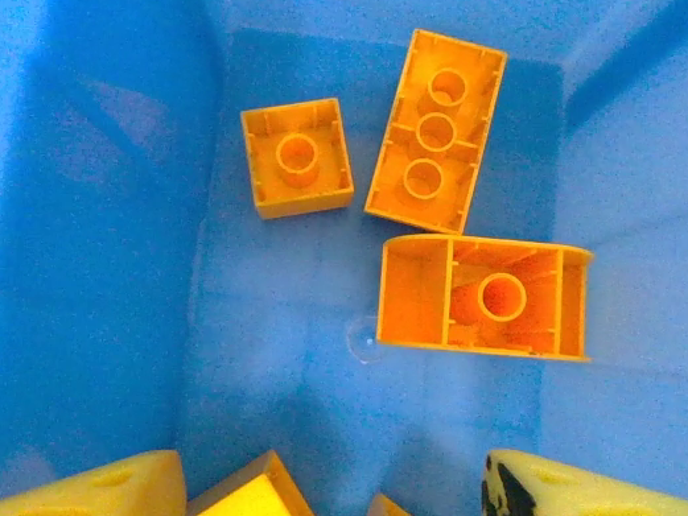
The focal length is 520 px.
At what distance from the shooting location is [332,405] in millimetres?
177

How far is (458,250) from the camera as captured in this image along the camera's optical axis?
149 millimetres

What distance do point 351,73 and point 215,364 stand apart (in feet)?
0.38

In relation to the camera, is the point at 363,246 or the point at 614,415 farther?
the point at 363,246

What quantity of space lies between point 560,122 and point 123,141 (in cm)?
15.3

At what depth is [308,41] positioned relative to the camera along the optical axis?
193 mm

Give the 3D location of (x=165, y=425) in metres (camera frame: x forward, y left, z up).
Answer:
(0.160, 0.057, -0.053)

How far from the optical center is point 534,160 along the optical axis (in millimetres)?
193

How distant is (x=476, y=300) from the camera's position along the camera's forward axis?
144 millimetres

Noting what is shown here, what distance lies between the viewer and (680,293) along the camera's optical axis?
0.407ft

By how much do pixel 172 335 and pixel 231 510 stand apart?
55mm

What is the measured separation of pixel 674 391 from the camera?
12.2cm

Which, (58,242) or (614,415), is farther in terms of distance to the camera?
(614,415)

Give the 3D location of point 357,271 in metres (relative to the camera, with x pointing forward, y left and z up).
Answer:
(0.184, -0.005, -0.005)

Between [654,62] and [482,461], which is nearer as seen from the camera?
[654,62]

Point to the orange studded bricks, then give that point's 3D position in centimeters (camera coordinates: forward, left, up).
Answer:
[435, 129], at (17.3, -3.0, 4.2)

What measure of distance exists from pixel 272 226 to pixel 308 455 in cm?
8.1

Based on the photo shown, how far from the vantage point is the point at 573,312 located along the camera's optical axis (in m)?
0.15
